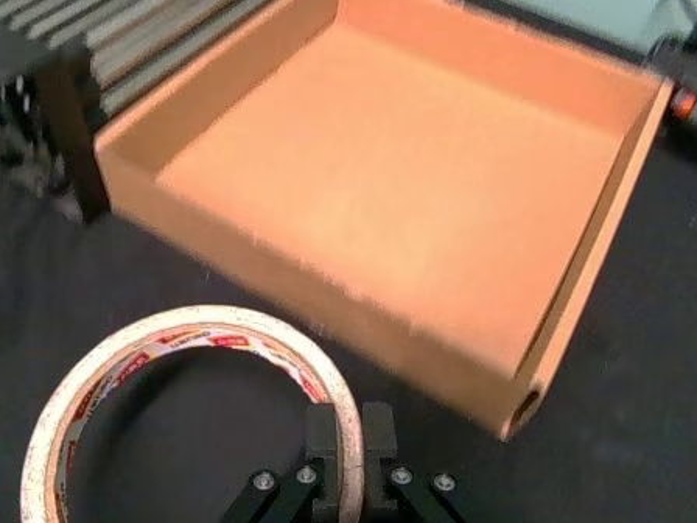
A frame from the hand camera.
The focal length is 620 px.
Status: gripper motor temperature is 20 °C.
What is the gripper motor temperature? 20 °C
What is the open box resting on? A black surface
How far are the white tape at [190, 327] and the brown box at [588, 270] from each other? Measure in inches. 5.7 inches
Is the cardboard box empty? Yes, the box is empty.
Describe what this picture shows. A black gripper holds a roll of tape near an empty, open cardboard box on a dark surface.
Identify the one closer to the camera: the white tape at [190, 327] or the brown box at [588, 270]. The white tape
